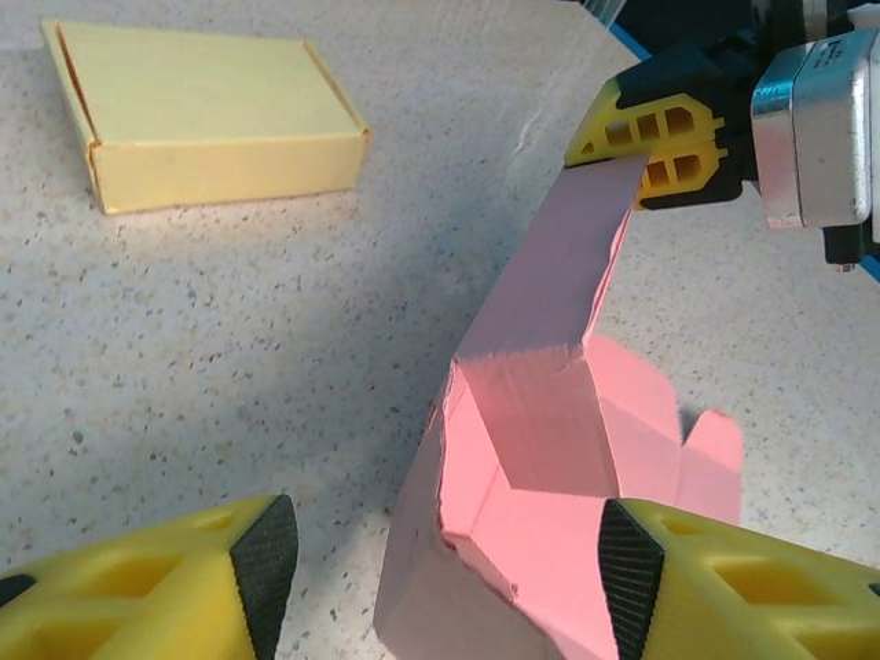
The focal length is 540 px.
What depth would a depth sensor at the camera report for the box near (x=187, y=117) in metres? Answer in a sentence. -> As far as I can tell, the box near (x=187, y=117) is 0.280 meters from the camera.
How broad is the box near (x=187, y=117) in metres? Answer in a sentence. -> The width of the box near (x=187, y=117) is 0.152 meters.
